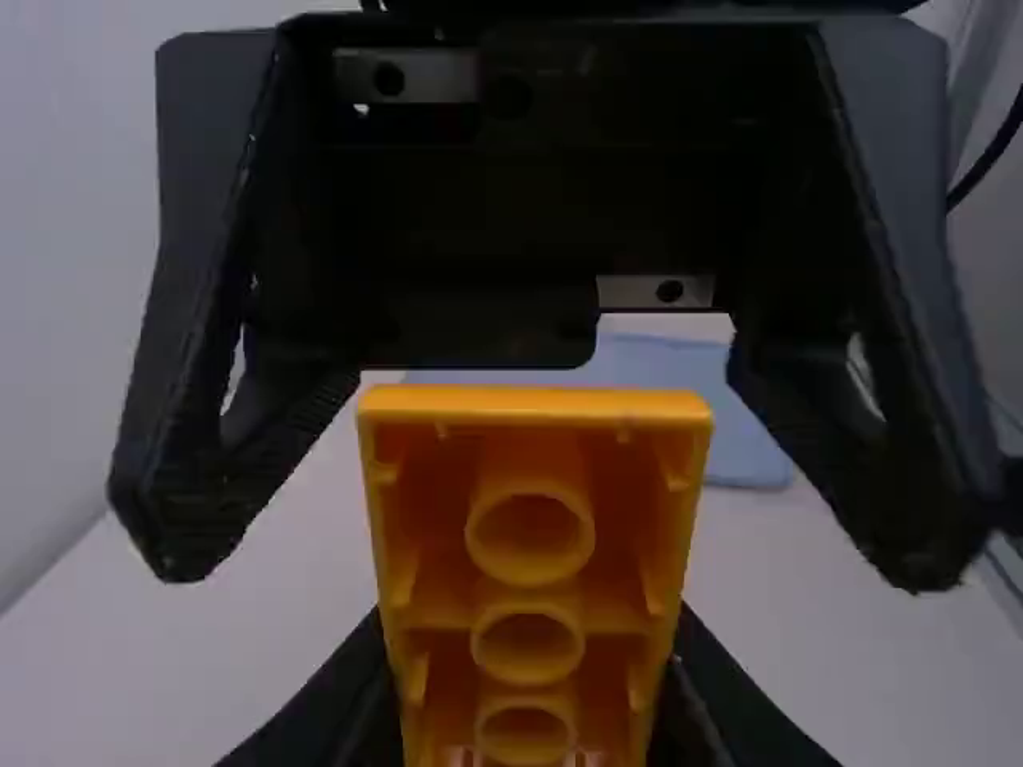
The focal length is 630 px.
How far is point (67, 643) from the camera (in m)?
0.39
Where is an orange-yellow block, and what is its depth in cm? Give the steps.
Location: (534, 510)
Opposite edges: (378, 576), (683, 576)
Apparent size = 683 − 378 = 305 px
True size ≈ 3.3 cm
Depth = focal length × true size / apparent size = 630 × 3.3 / 305 = 6.8 cm
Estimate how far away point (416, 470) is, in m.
0.07
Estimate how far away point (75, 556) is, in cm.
44.9
